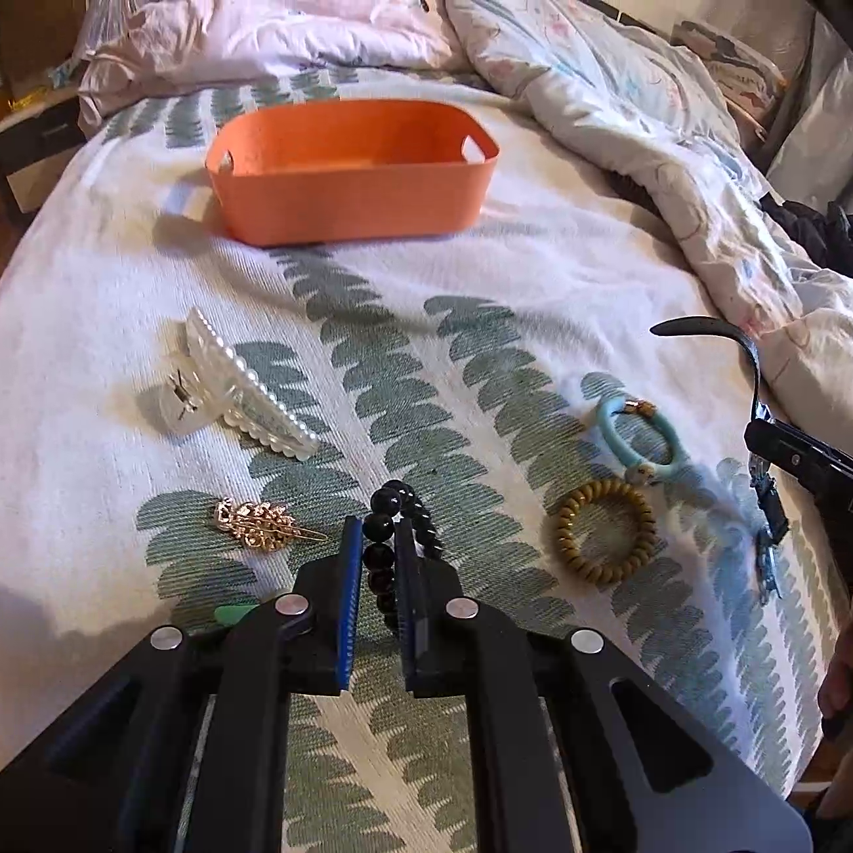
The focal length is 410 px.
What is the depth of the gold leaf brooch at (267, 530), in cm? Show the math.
Actual size ≈ 2.3 cm
Endpoints: (265, 553), (271, 503)
Size in pixels = √((271 − 265)² + (553 − 503)²) = 50 px
Depth = focal length × actual size ÷ size in pixels = 410 × 2.3 ÷ 50 = 18.9 cm
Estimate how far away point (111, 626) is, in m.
0.14
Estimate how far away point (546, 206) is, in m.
0.31
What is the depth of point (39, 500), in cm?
15.4
